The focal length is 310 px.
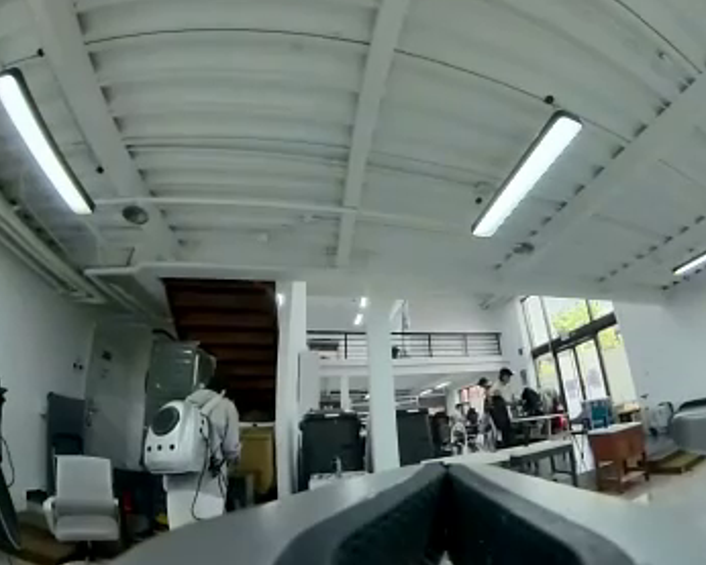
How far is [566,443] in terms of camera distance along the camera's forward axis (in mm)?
2350

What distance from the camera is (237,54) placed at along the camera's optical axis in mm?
1506

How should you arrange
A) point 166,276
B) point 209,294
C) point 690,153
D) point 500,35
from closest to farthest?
point 500,35
point 690,153
point 166,276
point 209,294

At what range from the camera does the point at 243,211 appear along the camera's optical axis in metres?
2.734

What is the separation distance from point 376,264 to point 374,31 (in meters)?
2.313

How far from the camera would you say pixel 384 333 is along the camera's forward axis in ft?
9.845

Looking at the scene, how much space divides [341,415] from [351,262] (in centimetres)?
155.1

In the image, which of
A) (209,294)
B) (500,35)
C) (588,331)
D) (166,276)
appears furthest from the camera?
(588,331)

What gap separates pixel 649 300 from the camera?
3.484 metres

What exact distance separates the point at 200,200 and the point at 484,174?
2.099 meters

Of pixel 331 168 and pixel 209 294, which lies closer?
pixel 331 168

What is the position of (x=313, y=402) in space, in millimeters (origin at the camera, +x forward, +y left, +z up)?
(4032, 578, -1587)

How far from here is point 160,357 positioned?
293.7 centimetres

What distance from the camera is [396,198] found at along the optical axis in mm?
2529

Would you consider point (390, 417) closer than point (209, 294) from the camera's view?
Yes

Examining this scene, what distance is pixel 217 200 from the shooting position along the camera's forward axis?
225.2cm

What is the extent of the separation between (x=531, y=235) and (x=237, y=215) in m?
2.821

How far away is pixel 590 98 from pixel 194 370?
12.728 feet

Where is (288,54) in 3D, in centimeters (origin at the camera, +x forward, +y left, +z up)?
(150.9, 39.8, 120.3)

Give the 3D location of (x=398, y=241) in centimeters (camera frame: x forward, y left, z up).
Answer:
(309.5, -44.8, 41.6)

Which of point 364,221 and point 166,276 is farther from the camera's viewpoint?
point 166,276

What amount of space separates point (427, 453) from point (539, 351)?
335.3 cm

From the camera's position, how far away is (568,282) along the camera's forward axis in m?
3.521
